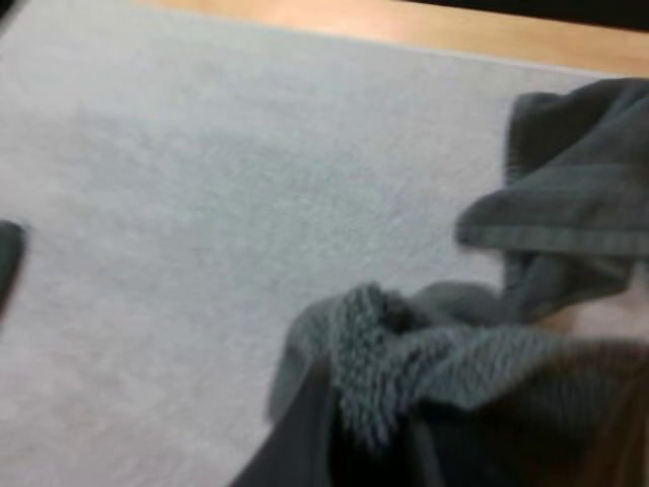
what depth is the spot at x=440, y=250 at
Answer: Approx. 48.9 cm.
Seen from the camera, which is farther off, the spot at x=203, y=102 or the spot at x=497, y=147?
Answer: The spot at x=203, y=102.
Along the viewing direction, how far away is the spot at x=177, y=31?
Answer: Approx. 65.2 cm.
Depth to the spot at x=119, y=58, please.
Answer: Approx. 65.1 cm.
